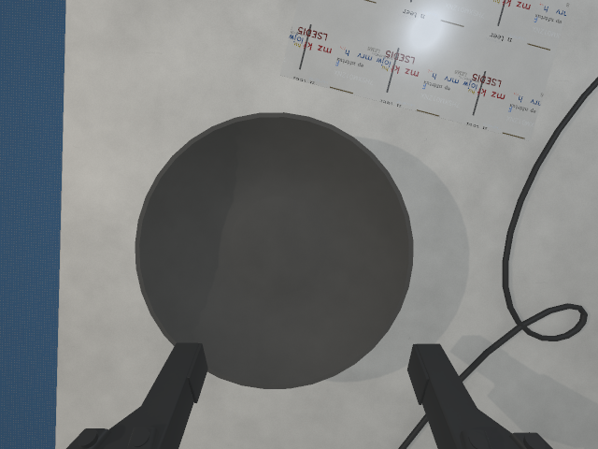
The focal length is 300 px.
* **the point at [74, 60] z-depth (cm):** 24.1
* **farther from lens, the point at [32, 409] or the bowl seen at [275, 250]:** point at [32, 409]
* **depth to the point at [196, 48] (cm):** 24.1
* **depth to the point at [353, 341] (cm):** 21.7
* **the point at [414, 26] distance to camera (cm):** 24.2
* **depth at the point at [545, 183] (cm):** 24.9
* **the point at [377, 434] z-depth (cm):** 25.9
